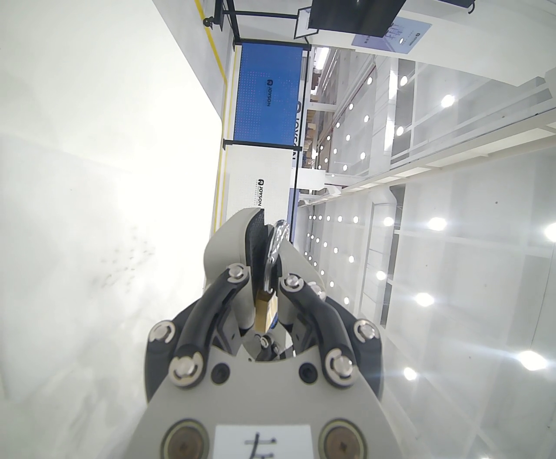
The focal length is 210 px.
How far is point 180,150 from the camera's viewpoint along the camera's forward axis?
38.0 cm

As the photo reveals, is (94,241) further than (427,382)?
No

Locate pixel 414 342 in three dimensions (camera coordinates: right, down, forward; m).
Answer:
(4.457, 3.501, 6.198)

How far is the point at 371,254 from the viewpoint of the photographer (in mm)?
7853

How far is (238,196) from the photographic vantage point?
3320 mm

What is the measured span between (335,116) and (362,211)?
4.17m

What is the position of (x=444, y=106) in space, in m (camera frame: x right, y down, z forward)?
(4.404, -3.118, 4.932)

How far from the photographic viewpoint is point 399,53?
2906mm

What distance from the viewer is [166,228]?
36.4 cm

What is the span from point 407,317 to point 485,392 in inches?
98.87

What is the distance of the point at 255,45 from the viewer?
9.931ft

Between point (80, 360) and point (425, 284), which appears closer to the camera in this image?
point (80, 360)

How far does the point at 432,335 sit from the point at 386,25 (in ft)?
23.59

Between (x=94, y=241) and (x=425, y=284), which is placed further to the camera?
(x=425, y=284)

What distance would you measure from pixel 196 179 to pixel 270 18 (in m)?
3.42

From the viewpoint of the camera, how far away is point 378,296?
750.2 centimetres

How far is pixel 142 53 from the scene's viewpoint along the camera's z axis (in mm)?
238
